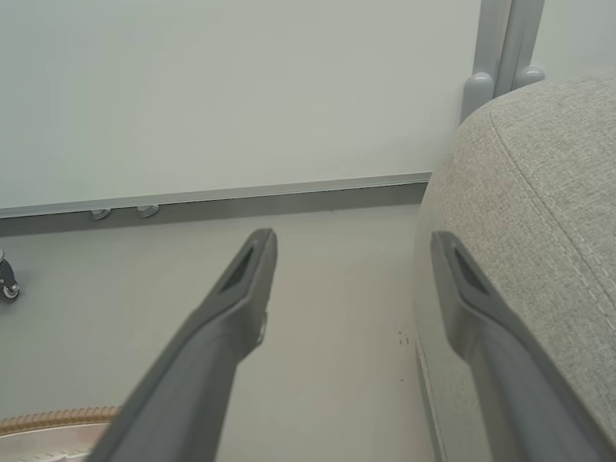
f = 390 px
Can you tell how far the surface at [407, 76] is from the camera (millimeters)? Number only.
499
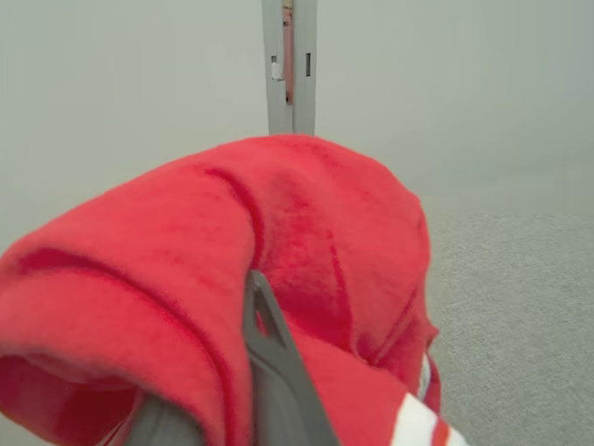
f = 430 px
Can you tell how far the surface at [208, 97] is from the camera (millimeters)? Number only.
681
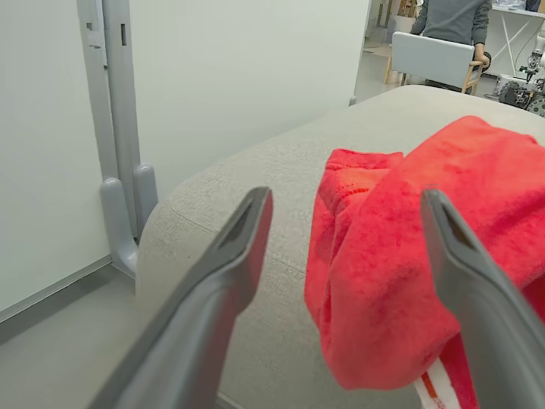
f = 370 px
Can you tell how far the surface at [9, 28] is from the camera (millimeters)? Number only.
506
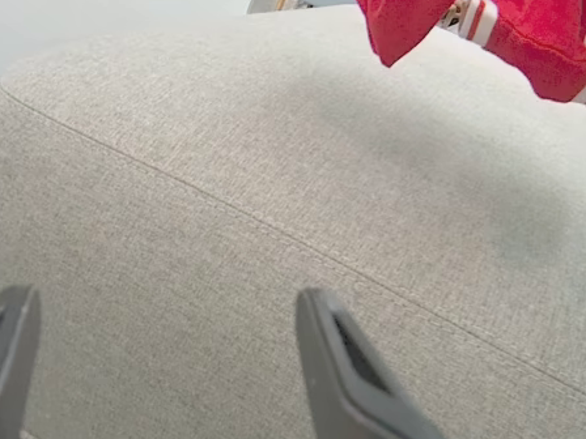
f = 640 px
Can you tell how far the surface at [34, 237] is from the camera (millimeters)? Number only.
356
